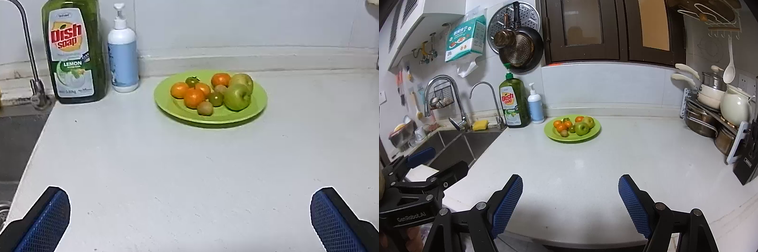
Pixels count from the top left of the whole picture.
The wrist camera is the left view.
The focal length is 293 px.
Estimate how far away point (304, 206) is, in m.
0.344
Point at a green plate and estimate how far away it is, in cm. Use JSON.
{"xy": [174, 111], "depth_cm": 51.7}
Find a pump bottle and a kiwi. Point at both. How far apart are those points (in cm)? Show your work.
Pump bottle: pixel (123, 57), depth ≈ 57.8 cm
Kiwi: pixel (205, 108), depth ≈ 52.6 cm
Offset across the image ≈ 19.2 cm
Depth offset = 57.8 - 52.6 = 5.2 cm
Distance = √(offset across the image² + depth offset²) = √(19.2² + 5.2²) = 19.9 cm
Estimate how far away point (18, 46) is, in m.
0.613
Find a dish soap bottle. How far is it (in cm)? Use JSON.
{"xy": [73, 49], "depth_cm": 51.6}
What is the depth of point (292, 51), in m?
0.727
